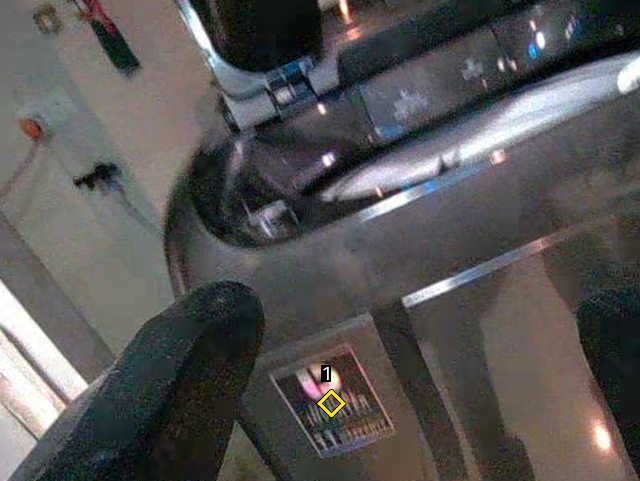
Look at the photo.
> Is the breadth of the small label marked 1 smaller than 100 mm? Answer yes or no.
Yes
